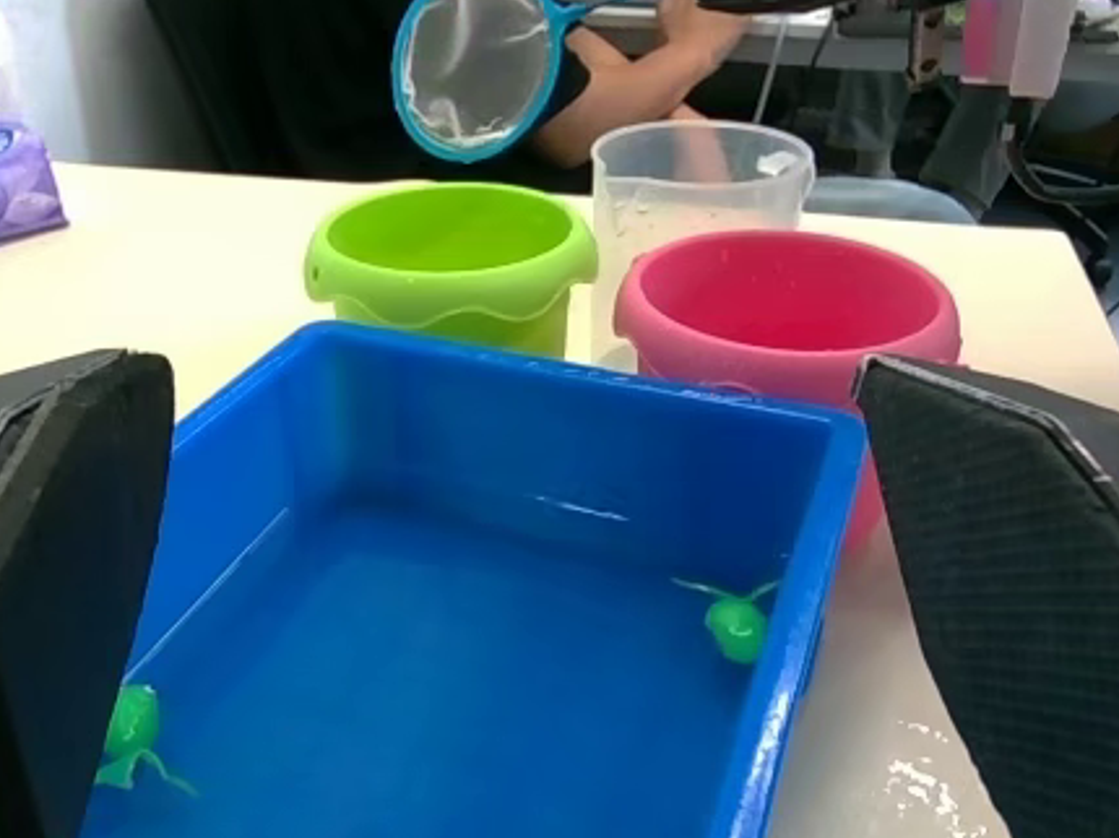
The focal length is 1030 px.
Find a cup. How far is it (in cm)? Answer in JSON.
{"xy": [464, 284], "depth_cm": 37.6}
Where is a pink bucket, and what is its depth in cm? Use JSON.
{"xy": [753, 310], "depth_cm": 41.4}
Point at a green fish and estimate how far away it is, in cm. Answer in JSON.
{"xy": [134, 727], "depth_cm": 27.2}
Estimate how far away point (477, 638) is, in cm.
33.2
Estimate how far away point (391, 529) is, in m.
0.38
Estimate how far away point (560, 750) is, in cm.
29.0
